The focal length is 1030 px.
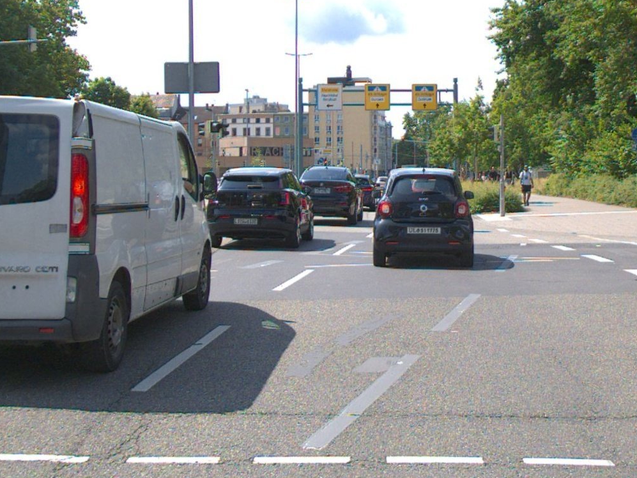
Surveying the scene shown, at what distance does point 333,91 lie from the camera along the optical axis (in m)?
70.6

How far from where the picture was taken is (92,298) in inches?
282

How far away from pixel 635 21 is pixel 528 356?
36.6m

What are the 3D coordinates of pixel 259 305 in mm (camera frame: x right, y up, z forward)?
(-649, -698, 11508)

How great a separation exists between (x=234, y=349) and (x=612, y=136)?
4218 cm

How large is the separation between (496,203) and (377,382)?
109ft

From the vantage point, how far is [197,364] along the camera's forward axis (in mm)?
8217

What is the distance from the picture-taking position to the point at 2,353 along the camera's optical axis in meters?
6.79

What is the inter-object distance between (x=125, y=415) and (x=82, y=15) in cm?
6398

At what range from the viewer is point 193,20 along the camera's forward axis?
1295 inches

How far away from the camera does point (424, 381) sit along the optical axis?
755 centimetres

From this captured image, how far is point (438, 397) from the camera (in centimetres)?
704

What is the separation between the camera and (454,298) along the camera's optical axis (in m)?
12.3

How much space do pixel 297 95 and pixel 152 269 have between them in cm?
5749

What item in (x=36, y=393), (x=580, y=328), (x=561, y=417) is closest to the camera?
(x=561, y=417)

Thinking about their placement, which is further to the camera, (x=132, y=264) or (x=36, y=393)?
(x=132, y=264)

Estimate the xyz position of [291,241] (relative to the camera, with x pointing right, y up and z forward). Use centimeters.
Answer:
(-52, -3, 2015)

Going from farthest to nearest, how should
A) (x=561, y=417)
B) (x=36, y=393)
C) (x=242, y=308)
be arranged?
(x=242, y=308) → (x=36, y=393) → (x=561, y=417)

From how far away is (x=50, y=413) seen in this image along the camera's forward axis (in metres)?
6.57

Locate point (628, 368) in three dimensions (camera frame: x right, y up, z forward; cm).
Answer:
(245, -98, 807)

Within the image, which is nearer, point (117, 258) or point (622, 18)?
point (117, 258)

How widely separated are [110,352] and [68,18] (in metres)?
63.0

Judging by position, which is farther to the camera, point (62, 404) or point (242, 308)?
point (242, 308)
